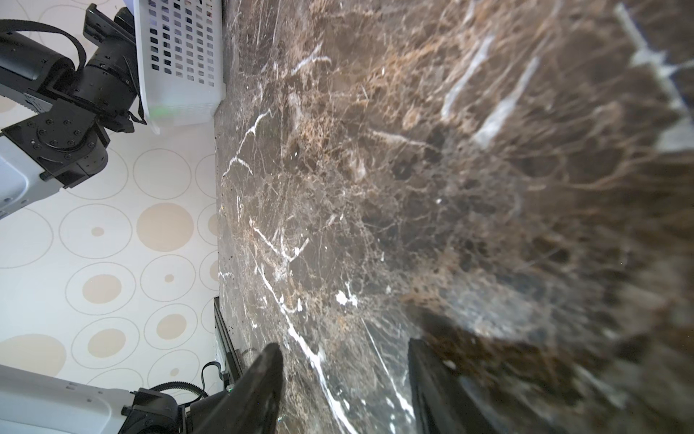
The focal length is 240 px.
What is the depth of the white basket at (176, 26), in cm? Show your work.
Actual size ≈ 11.4 cm
Opposite edges: (138, 67), (222, 63)
Size in the image = √((222 - 138)² + (67 - 63)²) = 84 px
Distance = focal length × actual size / size in the image = 240 × 11.4 / 84 = 32.6 cm
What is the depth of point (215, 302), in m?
0.608
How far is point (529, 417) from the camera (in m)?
0.067
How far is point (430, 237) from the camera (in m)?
0.091
